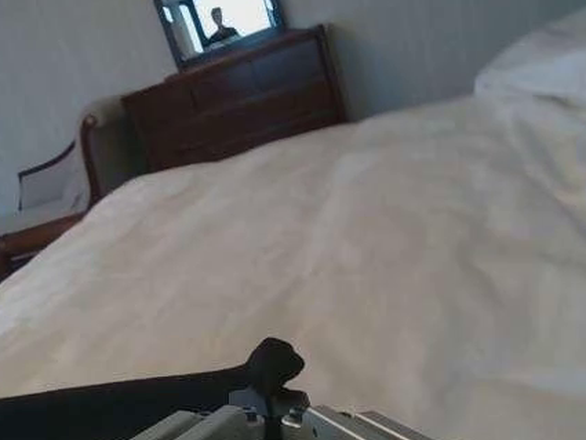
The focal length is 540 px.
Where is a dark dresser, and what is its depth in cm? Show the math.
Location: (270, 91)
Endpoints: (139, 130), (334, 71)
Size in the image = √((334 − 139)² + (130 − 71)²) = 204 px
Actual size ≈ 110.7 cm
Distance from the camera = focal length × actual size ÷ size in the image = 540 × 110.7 ÷ 204 = 293.0 cm
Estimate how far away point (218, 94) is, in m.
2.846
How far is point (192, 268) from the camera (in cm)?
71.0
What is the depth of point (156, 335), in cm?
56.0
